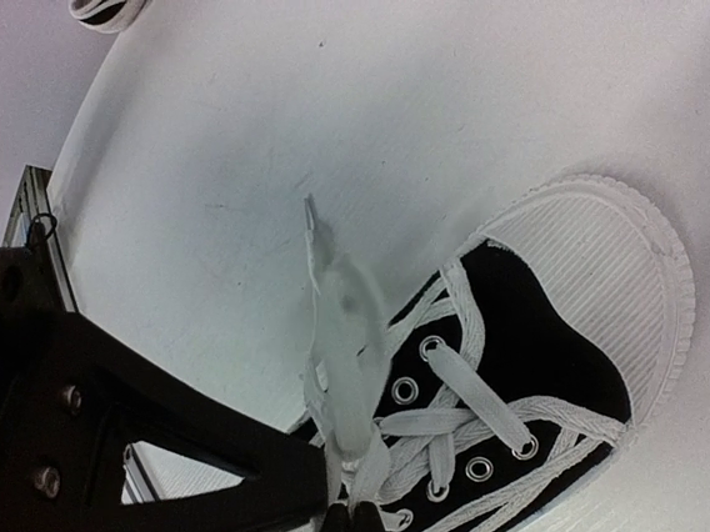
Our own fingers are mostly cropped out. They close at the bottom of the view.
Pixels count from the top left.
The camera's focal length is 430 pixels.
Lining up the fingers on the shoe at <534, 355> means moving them 52 mm right and 18 mm up.
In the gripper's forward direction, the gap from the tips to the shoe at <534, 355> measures 41 mm.
